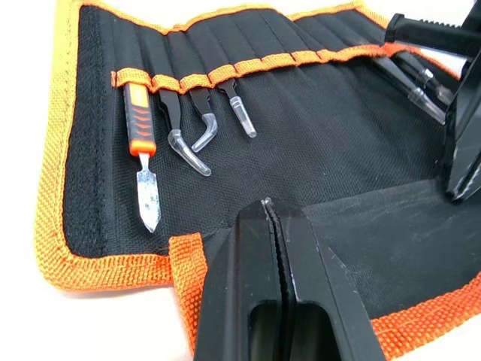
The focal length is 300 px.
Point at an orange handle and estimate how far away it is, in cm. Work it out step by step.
Pixel: (136, 94)
Opposite edges: (127, 120), (151, 118)
Size in pixels = √((151 - 127)² + (120 - 118)²) = 24 px
Physical size ≈ 1.0 cm
Depth = focal length · physical size / size in pixels = 300 · 1.0 / 24 = 12.5 cm
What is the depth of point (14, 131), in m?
0.13
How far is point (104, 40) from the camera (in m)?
0.16
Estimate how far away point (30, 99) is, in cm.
13.9
